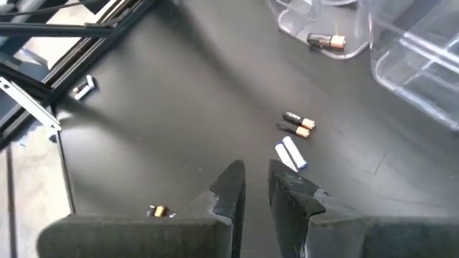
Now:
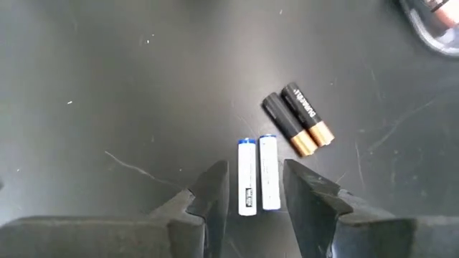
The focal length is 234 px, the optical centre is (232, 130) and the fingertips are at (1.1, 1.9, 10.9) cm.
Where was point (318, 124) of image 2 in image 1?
[304, 120]
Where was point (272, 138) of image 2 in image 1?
[287, 137]
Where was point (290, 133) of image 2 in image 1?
[294, 130]
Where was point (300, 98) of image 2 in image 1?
[290, 114]
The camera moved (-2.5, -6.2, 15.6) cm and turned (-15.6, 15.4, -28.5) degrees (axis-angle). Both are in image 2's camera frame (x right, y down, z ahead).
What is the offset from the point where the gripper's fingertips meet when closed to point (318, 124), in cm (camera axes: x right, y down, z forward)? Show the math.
Same point in image 1: (304, 120)
Lens distortion: small
With the camera's turn undone = (304, 120) rotated by (15.6, -15.4, 28.5) degrees = (254, 79)
Shift in x = 254 - 318 = -64 px
Pixels from centre = 254 - 232 = 22 px
Depth = (focal length · move right - pixels from centre · move ahead) / shift = (234 · (-2.5) - 22 · 15.6) / (-64) = (-585 - 343.2) / (-64) = -928.2 / (-64) = 14.5 cm
Right of the camera = (x - centre x) · depth / focal length = (318 - 232) · 14.5 / 234 = 5.3 cm
Down from the camera = (y - centre y) · depth / focal length = (124 - 130) · 14.5 / 234 = -0.4 cm
Offset = (right, down, depth) - fingertips = (5.3, -0.4, 14.5) - (1.1, 1.9, 10.9) = (4.2, -2.3, 3.6) cm
Between the fingers? no
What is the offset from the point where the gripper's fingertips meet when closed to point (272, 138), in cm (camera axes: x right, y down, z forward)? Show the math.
Same point in image 1: (287, 137)
Lens distortion: small
With the camera's turn undone = (287, 137) rotated by (15.6, -15.4, 28.5) degrees = (231, 85)
Shift in y = 85 - 138 = -53 px
Pixels from centre = 85 - 130 = -45 px
Depth = (focal length · move down - pixels from centre · move ahead) / shift = (234 · (-6.2) - (-45) · 15.6) / (-53) = (-1450.8 - (-702)) / (-53) = -748.8 / (-53) = 14.1 cm
Right of the camera = (x - centre x) · depth / focal length = (272 - 232) · 14.1 / 234 = 2.4 cm
Down from the camera = (y - centre y) · depth / focal length = (138 - 130) · 14.1 / 234 = 0.5 cm
Offset = (right, down, depth) - fingertips = (2.4, 0.5, 14.1) - (1.1, 1.9, 10.9) = (1.3, -1.4, 3.2) cm
Between the fingers? no
